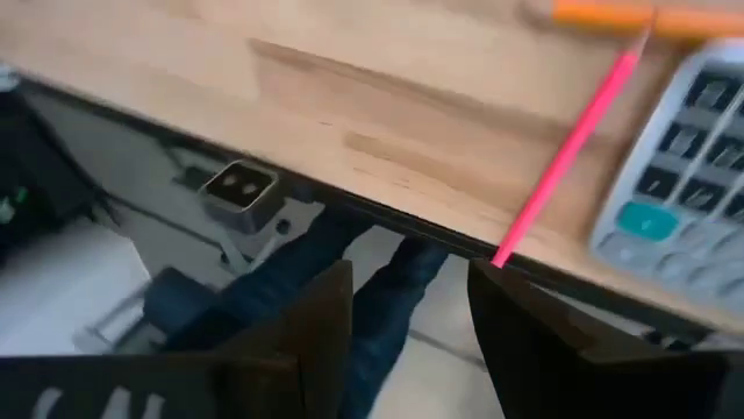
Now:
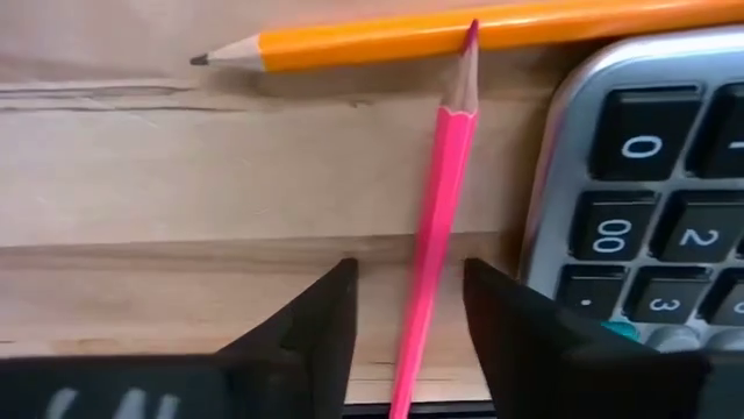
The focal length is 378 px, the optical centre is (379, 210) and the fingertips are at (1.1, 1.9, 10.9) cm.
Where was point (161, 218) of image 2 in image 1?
[454, 75]
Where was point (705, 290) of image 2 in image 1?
[727, 197]
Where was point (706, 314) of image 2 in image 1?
[728, 213]
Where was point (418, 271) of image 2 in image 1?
[564, 150]
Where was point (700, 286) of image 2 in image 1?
[725, 195]
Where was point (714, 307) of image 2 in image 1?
[735, 210]
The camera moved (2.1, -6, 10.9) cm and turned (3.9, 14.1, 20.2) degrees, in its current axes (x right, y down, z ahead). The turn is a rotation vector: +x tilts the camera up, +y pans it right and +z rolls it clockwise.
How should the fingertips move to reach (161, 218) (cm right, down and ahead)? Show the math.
Match in image 1: (454, 75)
Lens distortion: small
Corrected for the turn = (454, 75) rotated by (-3.9, -14.1, -20.2) degrees = (316, 102)
Parallax in x = 316 − 161 = 155 px
Pixels from centre = 316 − 379 = -63 px
Depth = (focal length × move right − pixels from centre × move ahead) ÷ parallax = (378 × 2.1 − (-63) × 10.9) ÷ 155 = (793.8 − (-686.7)) ÷ 155 = 1480.5 ÷ 155 = 9.6 cm
Right of the camera = (x − centre x) × depth ÷ focal length = (161 − 379) × 9.6 ÷ 378 = -5.5 cm
Down from the camera = (y − centre y) × depth ÷ focal length = (218 − 210) × 9.6 ÷ 378 = 0.2 cm
From the fingertips = (right, down, depth) − fingertips = (-5.5, 0.2, 9.6) − (1.1, 1.9, 10.9) = (-6.6, -1.7, -1.3) cm
Between the fingers? no
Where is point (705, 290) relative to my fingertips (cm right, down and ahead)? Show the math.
Match in image 1: (727, 197)
Lens distortion: small
Corrected for the turn = (727, 197) rotated by (-3.9, -14.1, -20.2) degrees = (568, 137)
Parallax in y = 137 − 290 = -153 px
Pixels from centre = 137 − 210 = -73 px
Depth = (focal length × move down − pixels from centre × move ahead) ÷ parallax = (378 × (-6) − (-73) × 10.9) ÷ (-153) = (-2268 − (-795.7)) ÷ (-153) = -1472.3 ÷ (-153) = 9.6 cm
Right of the camera = (x − centre x) × depth ÷ focal length = (705 − 379) × 9.6 ÷ 378 = 8.3 cm
Down from the camera = (y − centre y) × depth ÷ focal length = (290 − 210) × 9.6 ÷ 378 = 2.0 cm
From the fingertips = (right, down, depth) − fingertips = (8.3, 2.0, 9.6) − (1.1, 1.9, 10.9) = (7.2, 0.1, -1.3) cm
Between the fingers? no
